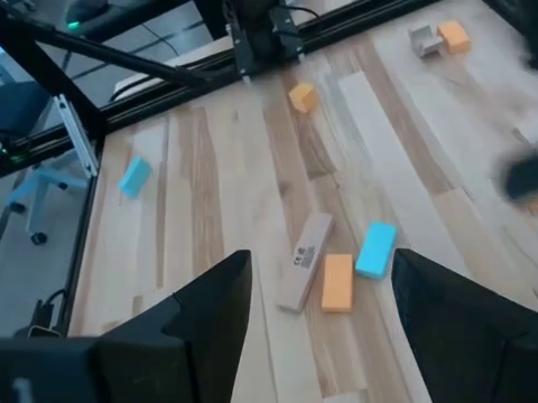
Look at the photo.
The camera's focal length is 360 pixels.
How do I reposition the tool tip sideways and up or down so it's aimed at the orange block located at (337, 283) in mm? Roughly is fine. 41 to the right, then 159 down
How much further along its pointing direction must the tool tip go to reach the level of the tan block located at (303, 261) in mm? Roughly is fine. 272
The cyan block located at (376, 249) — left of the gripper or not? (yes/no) No.
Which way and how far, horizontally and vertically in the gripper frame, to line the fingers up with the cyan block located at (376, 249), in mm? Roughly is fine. 84 to the right, then 128 down
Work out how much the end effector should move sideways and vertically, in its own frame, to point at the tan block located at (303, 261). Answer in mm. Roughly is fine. 5 to the right, then 152 down
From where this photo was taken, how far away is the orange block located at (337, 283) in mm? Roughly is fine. 388
